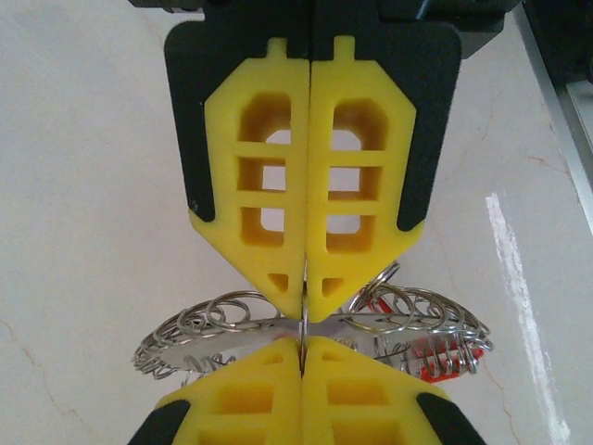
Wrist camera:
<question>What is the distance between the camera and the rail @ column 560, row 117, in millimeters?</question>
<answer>253 mm</answer>
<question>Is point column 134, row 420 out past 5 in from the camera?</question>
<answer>Yep</answer>
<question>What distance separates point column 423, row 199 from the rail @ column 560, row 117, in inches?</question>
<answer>9.7 in</answer>
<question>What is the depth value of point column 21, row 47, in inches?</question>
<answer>15.8 in</answer>
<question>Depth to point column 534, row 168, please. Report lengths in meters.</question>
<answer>0.244 m</answer>
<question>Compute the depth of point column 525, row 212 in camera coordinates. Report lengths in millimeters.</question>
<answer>235 mm</answer>
